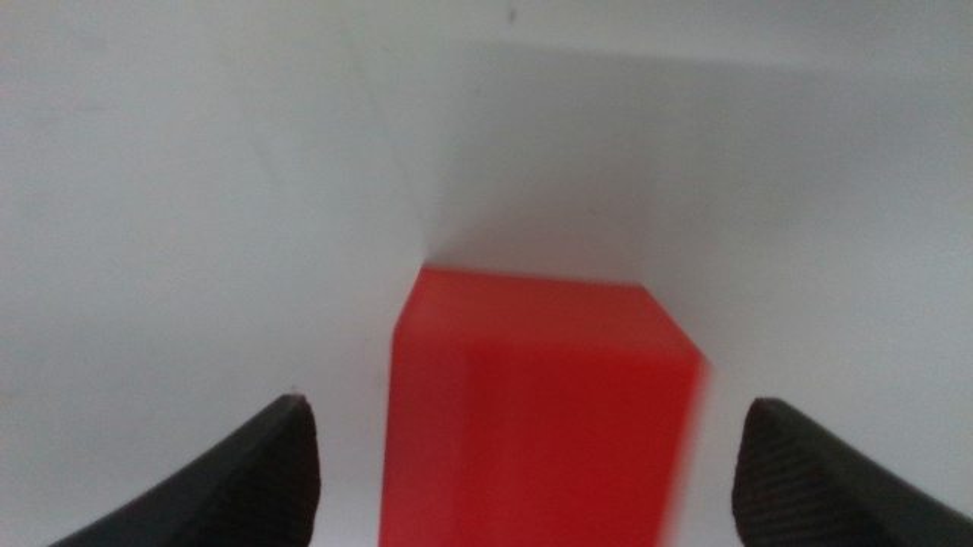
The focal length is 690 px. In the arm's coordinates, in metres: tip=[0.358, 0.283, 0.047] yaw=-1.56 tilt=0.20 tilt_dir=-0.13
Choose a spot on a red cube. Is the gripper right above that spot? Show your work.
Red cube: pixel (541, 403)
Spot straight below the gripper: (518, 462)
Error right in the picture ≈ 0.003 m
Error up in the picture ≈ 0.012 m
Picture right, in the arm's axes = (cos(yaw), sin(yaw)) = (cos(-1.56), sin(-1.56)) = (0.011, -1.000)
Picture up, in the arm's axes = (-sin(yaw), cos(yaw)) = (1.000, 0.011)
Move = error right × picture right + error up × picture up = 0.003 × (0.011, -1.000) + 0.012 × (1.000, 0.011) = (0.012, -0.003) m
Target = tip + move = (0.358, 0.283) + (0.012, -0.003) = (0.370, 0.280) m
Length of the move = √(0.012² + (-0.003)²) = 0.012 m
Lined up (within 0.02 m)? 0.012 < 0.02, so yes
